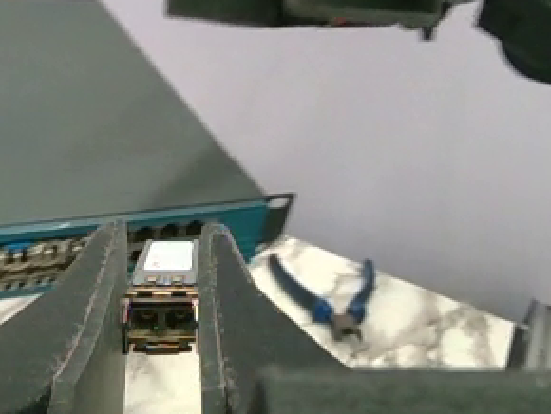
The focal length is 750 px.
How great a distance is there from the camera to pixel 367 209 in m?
0.912

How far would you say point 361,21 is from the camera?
1.059 ft

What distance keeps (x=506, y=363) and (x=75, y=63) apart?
547 mm

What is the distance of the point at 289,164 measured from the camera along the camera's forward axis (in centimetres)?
92.3

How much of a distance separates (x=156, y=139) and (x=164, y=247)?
279 mm

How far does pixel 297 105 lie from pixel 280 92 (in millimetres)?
26

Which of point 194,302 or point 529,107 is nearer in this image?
point 194,302

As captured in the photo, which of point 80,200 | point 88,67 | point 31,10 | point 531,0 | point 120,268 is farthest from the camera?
point 31,10

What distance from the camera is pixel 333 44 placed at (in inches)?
32.97

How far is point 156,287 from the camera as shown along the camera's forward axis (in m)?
0.136

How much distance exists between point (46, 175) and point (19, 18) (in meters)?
0.207

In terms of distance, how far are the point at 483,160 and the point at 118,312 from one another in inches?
30.17

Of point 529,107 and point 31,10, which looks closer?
point 31,10

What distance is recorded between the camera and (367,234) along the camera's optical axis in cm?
92.8

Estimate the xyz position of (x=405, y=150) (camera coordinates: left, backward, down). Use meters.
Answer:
(-0.146, -0.863, -0.065)

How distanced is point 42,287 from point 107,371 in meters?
0.271

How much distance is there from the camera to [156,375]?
0.687 meters

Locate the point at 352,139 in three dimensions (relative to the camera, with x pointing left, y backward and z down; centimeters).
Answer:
(-8.8, -87.9, -7.9)

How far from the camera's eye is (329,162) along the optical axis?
0.902 meters

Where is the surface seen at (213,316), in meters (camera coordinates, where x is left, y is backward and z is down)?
(0.008, -0.098, 0.014)

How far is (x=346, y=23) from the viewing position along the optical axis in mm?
322

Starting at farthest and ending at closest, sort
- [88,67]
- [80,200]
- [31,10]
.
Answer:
[31,10] > [88,67] > [80,200]
